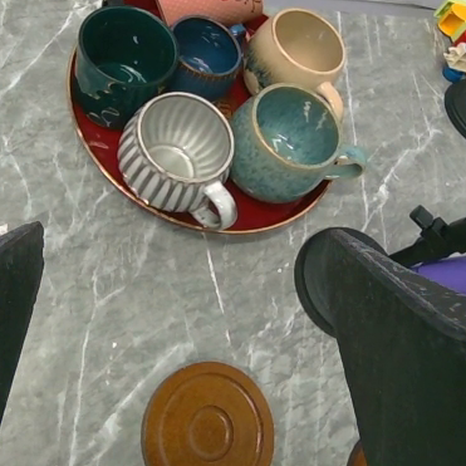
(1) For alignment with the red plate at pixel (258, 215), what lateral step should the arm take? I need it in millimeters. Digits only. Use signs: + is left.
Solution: -59
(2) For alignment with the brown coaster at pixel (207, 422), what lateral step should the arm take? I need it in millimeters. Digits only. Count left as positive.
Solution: -11
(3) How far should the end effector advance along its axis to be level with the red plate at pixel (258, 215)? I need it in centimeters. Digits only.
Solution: 20
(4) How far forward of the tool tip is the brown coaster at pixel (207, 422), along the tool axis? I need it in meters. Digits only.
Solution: 0.02
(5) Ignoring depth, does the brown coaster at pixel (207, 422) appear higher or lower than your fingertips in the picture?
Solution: lower
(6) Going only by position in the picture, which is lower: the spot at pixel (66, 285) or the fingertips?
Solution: the spot at pixel (66, 285)
